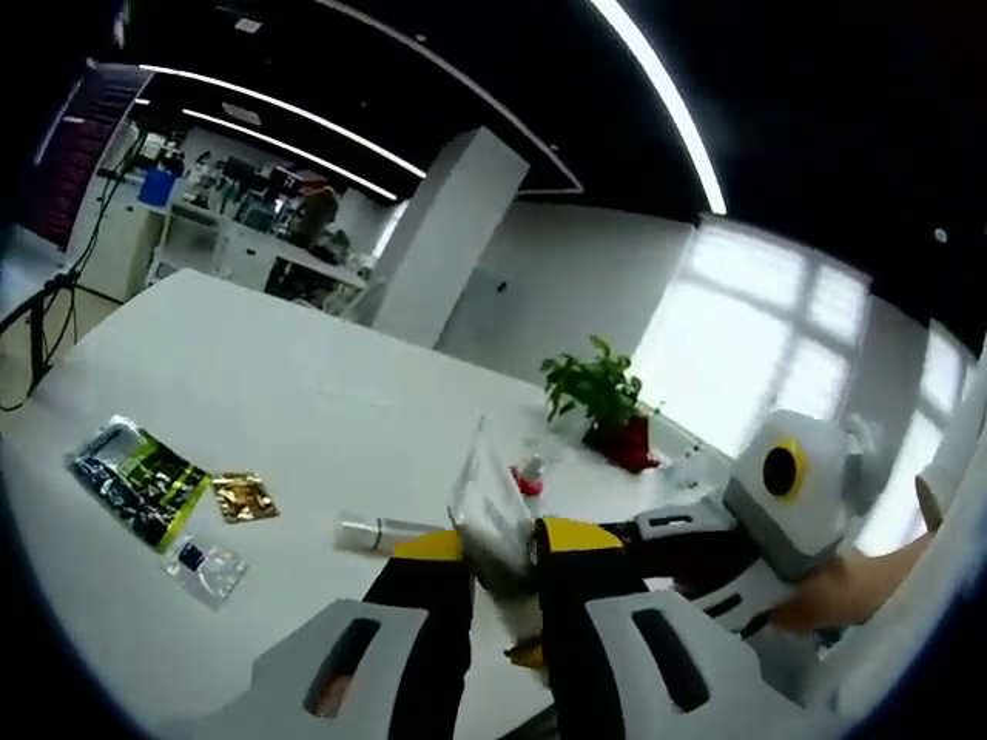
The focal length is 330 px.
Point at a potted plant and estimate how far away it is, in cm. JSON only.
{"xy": [597, 384], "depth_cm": 104.4}
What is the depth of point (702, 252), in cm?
235.6
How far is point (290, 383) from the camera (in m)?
0.501
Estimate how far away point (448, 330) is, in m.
4.228
